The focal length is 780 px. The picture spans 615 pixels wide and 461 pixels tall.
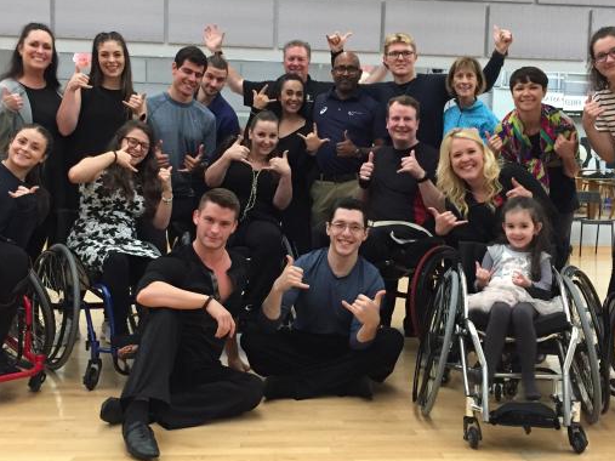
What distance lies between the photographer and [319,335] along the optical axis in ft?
10.5

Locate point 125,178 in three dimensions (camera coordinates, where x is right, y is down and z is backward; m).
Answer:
(-0.81, -0.23, -3.51)

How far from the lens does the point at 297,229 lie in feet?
13.3

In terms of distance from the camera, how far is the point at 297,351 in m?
3.24

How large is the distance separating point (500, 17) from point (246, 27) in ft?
7.51

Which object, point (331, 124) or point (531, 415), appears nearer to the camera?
point (531, 415)

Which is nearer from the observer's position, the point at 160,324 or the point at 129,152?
the point at 160,324

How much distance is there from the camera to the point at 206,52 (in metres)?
6.74

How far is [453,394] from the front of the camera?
338 centimetres

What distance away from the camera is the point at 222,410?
290 centimetres

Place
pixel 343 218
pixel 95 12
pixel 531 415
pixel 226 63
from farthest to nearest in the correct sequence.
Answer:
1. pixel 95 12
2. pixel 226 63
3. pixel 343 218
4. pixel 531 415

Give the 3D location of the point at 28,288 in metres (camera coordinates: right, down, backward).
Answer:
(-1.13, 0.23, -3.21)

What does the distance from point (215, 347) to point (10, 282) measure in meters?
0.84

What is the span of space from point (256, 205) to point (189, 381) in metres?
1.13

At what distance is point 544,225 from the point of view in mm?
3024

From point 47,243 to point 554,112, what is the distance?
2.57m

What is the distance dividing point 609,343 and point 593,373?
0.60 m

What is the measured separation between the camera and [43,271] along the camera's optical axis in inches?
143

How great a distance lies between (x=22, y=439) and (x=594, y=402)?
1970mm

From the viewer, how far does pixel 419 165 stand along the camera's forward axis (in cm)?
352

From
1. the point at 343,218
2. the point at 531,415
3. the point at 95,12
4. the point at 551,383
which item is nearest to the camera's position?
the point at 531,415

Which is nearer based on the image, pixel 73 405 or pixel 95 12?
pixel 73 405

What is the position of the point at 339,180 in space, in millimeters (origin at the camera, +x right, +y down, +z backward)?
(161, -257, -3984)
